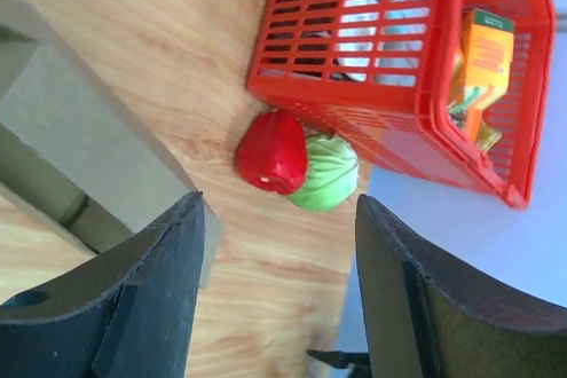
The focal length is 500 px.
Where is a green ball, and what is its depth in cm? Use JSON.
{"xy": [330, 183], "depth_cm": 58.1}
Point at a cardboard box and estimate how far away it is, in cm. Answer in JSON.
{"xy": [6, 95], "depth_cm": 22.3}
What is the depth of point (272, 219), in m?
0.63
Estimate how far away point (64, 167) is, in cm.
24.9
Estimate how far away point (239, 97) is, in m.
0.56
